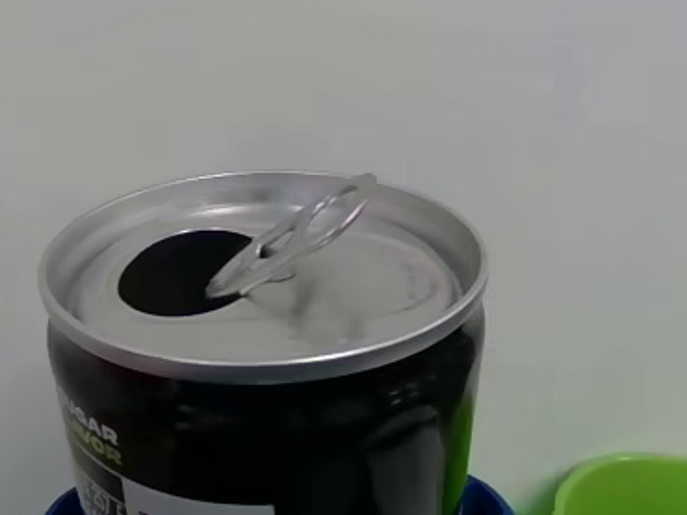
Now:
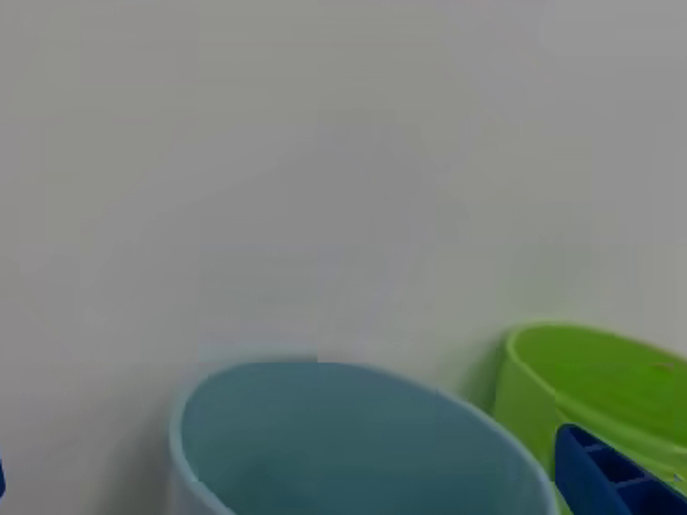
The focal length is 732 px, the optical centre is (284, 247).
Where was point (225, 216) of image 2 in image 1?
[36, 412]
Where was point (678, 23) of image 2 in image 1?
out of view
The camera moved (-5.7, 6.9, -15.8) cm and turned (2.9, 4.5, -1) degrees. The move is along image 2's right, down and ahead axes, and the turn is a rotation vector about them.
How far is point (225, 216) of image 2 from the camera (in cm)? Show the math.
Same point in image 1: (36, 412)
Lens distortion: small
With the camera's turn undone = (36, 412) rotated by (-2.9, -4.5, 1) degrees = (-37, 452)
Disparity in x = -37 - 225 = -262 px
Pixels from centre = -37 - 284 = -321 px
Depth = (focal length * move right - pixels from centre * move ahead) / disparity = (732 * (-5.7) - (-321) * (-15.8)) / (-262) = (-4172.4 - 5071.8) / (-262) = -9244.2 / (-262) = 35.3 cm
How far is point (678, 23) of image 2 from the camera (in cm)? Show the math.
Same point in image 1: out of view, so can't triangulate
Depth ≈ 46.4 cm
